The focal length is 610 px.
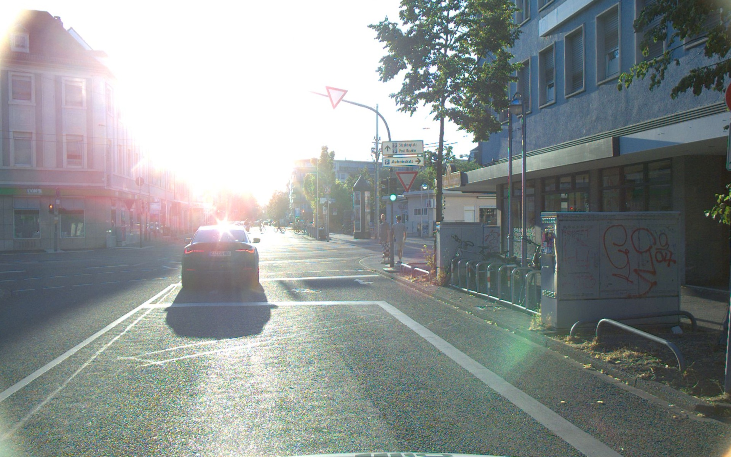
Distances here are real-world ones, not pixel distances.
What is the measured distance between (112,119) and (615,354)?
42.2m

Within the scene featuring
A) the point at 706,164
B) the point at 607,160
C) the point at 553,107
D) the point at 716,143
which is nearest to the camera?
the point at 716,143

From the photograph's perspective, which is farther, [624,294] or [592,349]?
[624,294]

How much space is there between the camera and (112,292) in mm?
14679

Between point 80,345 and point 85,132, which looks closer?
point 80,345

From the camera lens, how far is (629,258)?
29.7 ft

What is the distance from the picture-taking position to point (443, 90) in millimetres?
15529

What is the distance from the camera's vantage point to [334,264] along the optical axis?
23.5m

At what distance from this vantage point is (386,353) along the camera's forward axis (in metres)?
7.47

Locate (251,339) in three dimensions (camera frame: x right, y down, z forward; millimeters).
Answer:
(-1612, 1471, 8274)

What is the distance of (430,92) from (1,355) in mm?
11437

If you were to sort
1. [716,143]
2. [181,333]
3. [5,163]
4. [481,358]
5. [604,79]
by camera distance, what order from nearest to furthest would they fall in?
[481,358]
[181,333]
[716,143]
[604,79]
[5,163]

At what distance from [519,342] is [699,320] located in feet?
10.2

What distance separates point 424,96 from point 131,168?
38851mm

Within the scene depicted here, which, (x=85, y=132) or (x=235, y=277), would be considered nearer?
(x=235, y=277)

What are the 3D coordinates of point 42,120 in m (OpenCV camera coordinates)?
(-20.68, -6.23, 38.58)

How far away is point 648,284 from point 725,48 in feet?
12.2

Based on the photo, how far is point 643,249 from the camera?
9.06 m

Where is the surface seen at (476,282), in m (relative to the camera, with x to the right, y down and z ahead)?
(2.58, 1.34, 15.05)

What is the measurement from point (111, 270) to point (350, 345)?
16.4 m

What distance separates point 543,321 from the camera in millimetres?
9244

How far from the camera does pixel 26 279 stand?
751 inches

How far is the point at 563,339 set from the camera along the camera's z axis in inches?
323
